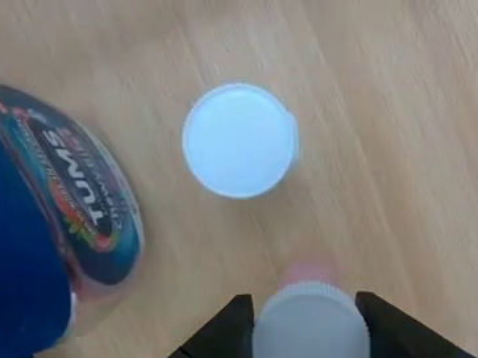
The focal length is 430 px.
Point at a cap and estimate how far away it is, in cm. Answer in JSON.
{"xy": [240, 127], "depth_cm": 9.7}
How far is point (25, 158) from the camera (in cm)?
9.6
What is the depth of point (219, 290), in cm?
16.9
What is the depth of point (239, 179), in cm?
9.9
